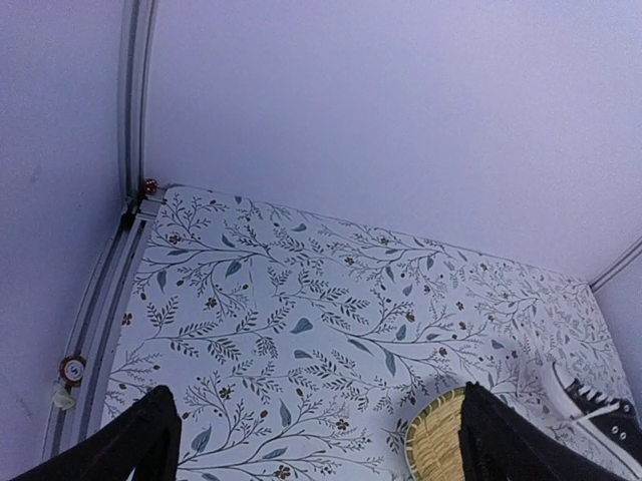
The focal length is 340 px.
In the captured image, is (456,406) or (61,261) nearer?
(61,261)

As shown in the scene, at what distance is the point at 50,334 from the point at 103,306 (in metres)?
0.086

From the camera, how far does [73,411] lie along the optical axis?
28.2 cm

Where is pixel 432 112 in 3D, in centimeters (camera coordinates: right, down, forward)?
(15.9, -17.0, 43.5)

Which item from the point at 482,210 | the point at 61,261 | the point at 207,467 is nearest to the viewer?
the point at 207,467

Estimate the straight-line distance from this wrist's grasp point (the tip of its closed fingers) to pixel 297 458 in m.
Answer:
0.290

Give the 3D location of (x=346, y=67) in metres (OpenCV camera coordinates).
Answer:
(0.035, -0.206, 0.384)

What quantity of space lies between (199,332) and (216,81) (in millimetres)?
306

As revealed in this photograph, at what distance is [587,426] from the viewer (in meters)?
0.319

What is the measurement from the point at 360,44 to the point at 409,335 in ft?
1.301

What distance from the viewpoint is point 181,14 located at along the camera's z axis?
31.6 cm

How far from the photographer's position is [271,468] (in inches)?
11.71

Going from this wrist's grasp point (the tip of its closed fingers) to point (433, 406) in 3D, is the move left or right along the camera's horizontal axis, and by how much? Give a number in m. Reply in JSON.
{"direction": "right", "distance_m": 0.143}

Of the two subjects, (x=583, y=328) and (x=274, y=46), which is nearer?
(x=274, y=46)

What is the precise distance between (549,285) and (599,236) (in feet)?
0.625

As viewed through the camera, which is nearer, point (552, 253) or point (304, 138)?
point (304, 138)

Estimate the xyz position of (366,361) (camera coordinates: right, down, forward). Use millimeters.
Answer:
(64, 163, 423)

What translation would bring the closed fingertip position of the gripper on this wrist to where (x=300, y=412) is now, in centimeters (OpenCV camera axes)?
(-2.0, 14.7, 25.6)

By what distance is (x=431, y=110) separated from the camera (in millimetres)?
432

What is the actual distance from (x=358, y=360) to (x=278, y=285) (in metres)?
0.145

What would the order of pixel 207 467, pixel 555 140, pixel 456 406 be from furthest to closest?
pixel 555 140
pixel 456 406
pixel 207 467

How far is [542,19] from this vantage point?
317 millimetres

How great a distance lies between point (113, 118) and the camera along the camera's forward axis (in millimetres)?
362

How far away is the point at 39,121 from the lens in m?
0.200

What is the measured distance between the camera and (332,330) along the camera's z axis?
43.6 centimetres

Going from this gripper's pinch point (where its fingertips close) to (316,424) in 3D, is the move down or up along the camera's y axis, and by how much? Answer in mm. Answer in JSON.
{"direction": "down", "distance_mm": 161}

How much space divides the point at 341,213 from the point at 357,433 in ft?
1.136
